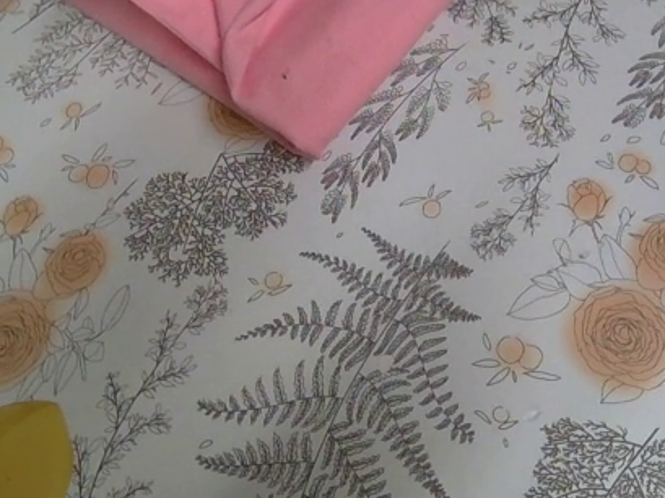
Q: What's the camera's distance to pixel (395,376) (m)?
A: Roughly 0.248 meters.
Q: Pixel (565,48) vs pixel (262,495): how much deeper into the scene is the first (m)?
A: Looks like 0.047 meters.
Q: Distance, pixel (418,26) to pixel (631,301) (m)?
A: Around 0.156 meters, point to point.
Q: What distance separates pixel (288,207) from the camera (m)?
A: The depth is 0.280 meters.
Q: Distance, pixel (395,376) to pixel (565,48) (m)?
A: Roughly 0.172 meters.
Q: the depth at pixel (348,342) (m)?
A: It's roughly 0.255 meters from the lens.
